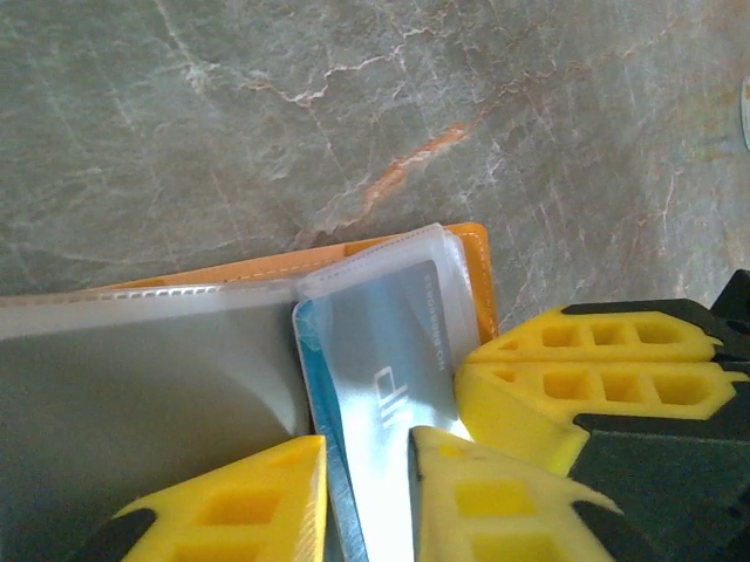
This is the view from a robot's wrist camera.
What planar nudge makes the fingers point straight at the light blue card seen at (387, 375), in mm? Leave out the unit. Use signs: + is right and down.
(3, -3)
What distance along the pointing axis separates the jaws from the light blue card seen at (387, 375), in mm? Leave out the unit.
22
